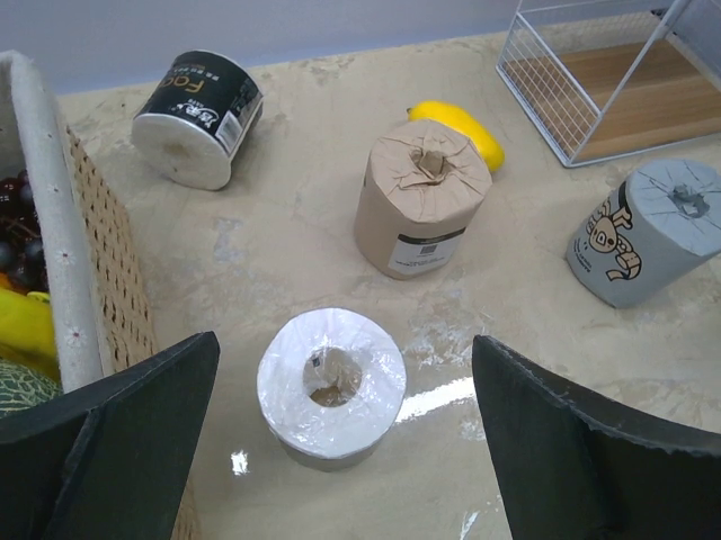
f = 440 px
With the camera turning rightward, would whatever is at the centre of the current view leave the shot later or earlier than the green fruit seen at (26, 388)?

later

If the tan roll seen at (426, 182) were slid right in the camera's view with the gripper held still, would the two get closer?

no

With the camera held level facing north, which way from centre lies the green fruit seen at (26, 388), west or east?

west

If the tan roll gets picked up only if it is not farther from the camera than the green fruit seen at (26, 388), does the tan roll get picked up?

no

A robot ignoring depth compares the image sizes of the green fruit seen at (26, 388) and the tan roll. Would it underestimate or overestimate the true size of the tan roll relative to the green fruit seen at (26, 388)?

underestimate

